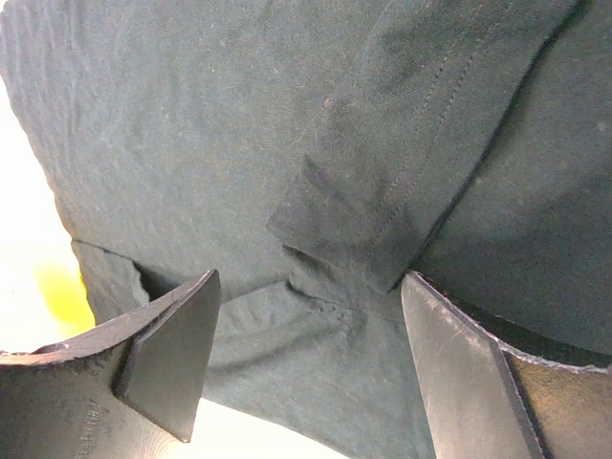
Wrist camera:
1. Okay, the spot at pixel <14, 128> versus the spot at pixel <246, 251>: which one's closer to the camera? Answer in a sentence.
Of the spot at pixel <14, 128> and the spot at pixel <246, 251>, nearest the camera position is the spot at pixel <246, 251>.
2. Which of the spot at pixel <343, 294> and the spot at pixel <4, 218> is at the front, depth-wise? Answer in a sentence.
In this photo, of the spot at pixel <343, 294> and the spot at pixel <4, 218>, the one closer to the camera is the spot at pixel <343, 294>.
3. Report the point-to-point distance between the spot at pixel <342, 203> and the spot at pixel <343, 294>. Report lengths in cm. Answer in a sentence.
The spot at pixel <343, 294> lies at a distance from the spot at pixel <342, 203> of about 4.4 cm.
4. What's the camera depth reading for the spot at pixel <485, 94> in cm? Answer in a sentence.
As far as I can tell, the spot at pixel <485, 94> is 11.2 cm from the camera.
